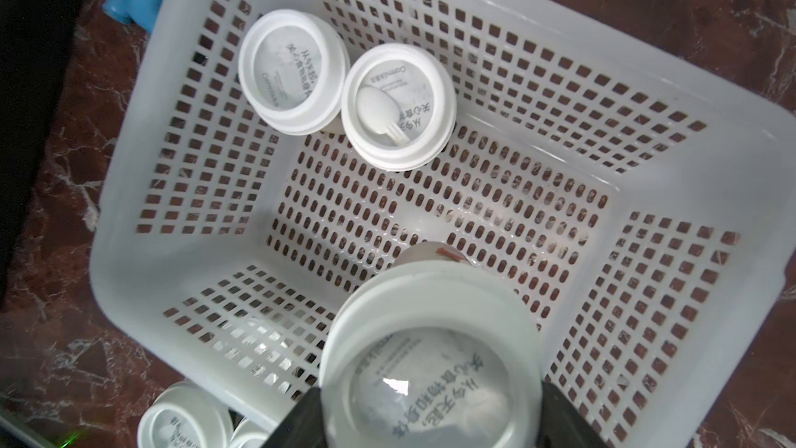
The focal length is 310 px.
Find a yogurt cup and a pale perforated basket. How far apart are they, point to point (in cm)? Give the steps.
Yogurt cup: at (431, 323), depth ≈ 8.2 cm
Pale perforated basket: at (746, 151), depth ≈ 15.2 cm
Gap across the image ≈ 16.4 cm
Depth gap = 15.2 - 8.2 = 7.0 cm
Straight-line distance = √(gap across the image² + depth gap²) = √(16.4² + 7.0²) = 17.8 cm
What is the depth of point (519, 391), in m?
0.085
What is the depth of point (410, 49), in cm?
18.0
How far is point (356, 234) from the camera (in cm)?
27.7
